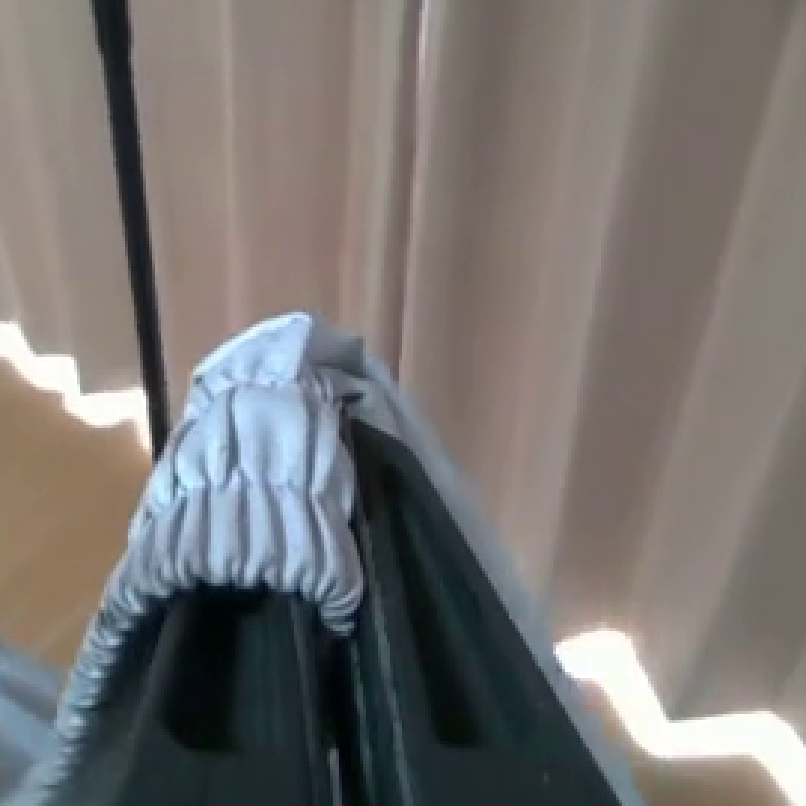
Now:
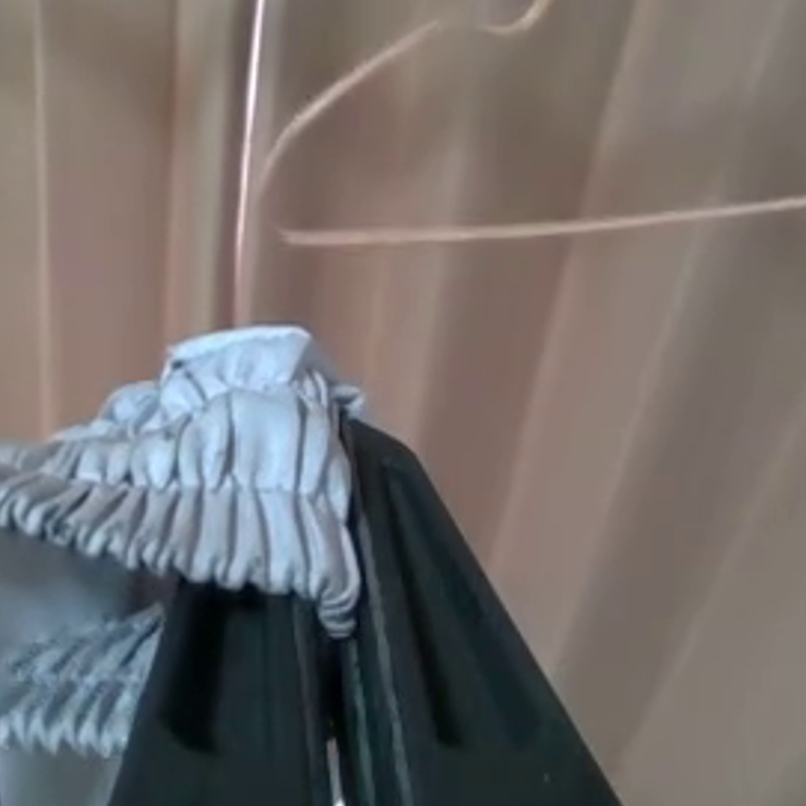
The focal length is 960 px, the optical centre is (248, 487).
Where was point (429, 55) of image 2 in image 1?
out of view
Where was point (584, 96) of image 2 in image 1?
out of view
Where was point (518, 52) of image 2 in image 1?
out of view
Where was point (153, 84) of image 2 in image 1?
out of view
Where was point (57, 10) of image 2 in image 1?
out of view
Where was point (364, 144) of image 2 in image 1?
out of view
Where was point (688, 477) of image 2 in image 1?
out of view
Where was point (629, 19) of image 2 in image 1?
out of view
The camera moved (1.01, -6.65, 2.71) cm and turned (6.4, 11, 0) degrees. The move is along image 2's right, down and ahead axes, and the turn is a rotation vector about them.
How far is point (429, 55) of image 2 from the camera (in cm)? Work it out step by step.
Match in image 1: out of view, so can't triangulate
Estimated depth ≈ 68.8 cm
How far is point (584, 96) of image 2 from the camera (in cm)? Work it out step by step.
Match in image 1: out of view, so can't triangulate
Estimated depth ≈ 65.4 cm
